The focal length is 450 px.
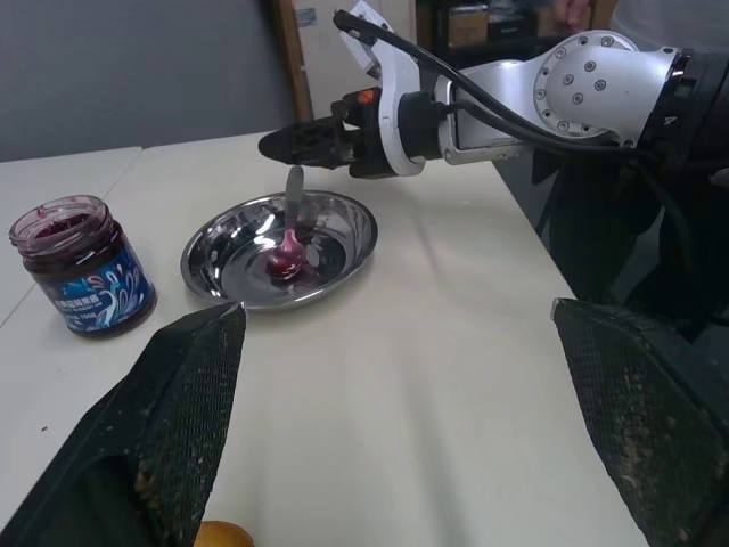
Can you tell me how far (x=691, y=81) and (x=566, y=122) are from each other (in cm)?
5.9

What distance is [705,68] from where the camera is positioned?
22.0 cm

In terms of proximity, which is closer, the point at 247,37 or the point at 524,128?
the point at 524,128

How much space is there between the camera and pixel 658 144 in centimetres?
23.9

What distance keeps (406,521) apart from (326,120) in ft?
0.822

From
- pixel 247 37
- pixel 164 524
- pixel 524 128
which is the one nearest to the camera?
pixel 164 524

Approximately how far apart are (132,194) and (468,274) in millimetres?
357

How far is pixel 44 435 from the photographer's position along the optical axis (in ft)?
0.782

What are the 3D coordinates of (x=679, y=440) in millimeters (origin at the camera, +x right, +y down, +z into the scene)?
(44, 23, 63)

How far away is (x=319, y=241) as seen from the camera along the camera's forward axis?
1.117ft

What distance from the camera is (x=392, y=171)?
1.013 ft

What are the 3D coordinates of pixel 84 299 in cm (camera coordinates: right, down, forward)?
(-16.5, 1.3, 26.2)

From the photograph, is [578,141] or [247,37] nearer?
[578,141]

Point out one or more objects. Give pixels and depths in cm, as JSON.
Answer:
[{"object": "spoon", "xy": [292, 228], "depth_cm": 33.7}, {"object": "steel dish", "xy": [218, 245], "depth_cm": 33.4}]

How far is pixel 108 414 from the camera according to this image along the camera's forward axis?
60 millimetres

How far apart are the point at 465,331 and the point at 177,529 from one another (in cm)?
21.9

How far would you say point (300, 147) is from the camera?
0.324 metres

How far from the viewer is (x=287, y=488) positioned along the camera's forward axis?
0.665ft
